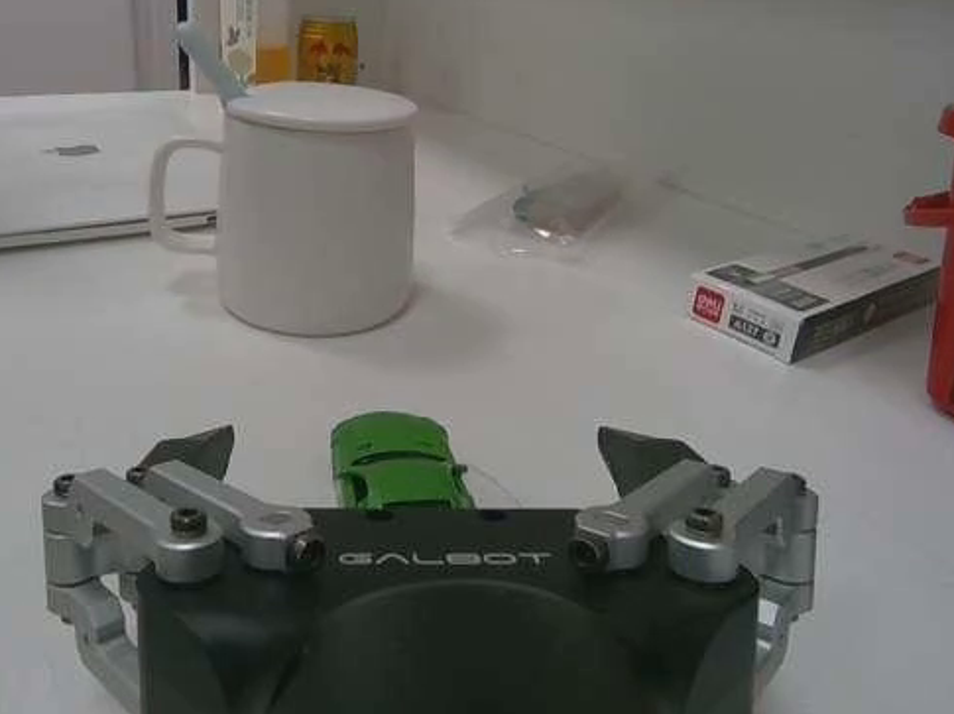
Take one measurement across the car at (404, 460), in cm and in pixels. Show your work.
True size ≈ 3.6 cm
Endpoints: (331, 462), (455, 459)
Apparent size = √((455 - 331)² + (462 - 459)²) = 124 px
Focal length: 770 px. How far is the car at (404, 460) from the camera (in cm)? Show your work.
Distance from the camera = focal length · true size / apparent size = 770 · 3.6 / 124 = 22.4 cm
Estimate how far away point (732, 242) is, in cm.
48.8
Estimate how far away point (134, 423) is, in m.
0.27
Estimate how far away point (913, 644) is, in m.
0.20
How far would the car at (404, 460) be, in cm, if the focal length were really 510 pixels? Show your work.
Distance from the camera = focal length · true size / apparent size = 510 · 3.6 / 124 = 14.8 cm
